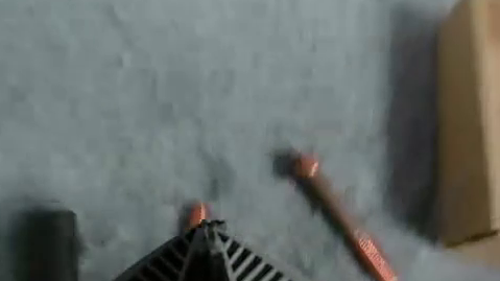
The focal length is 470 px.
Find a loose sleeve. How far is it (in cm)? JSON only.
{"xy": [48, 251], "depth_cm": 17.7}
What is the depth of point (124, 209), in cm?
20.4
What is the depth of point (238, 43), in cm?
25.8
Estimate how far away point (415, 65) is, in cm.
28.0
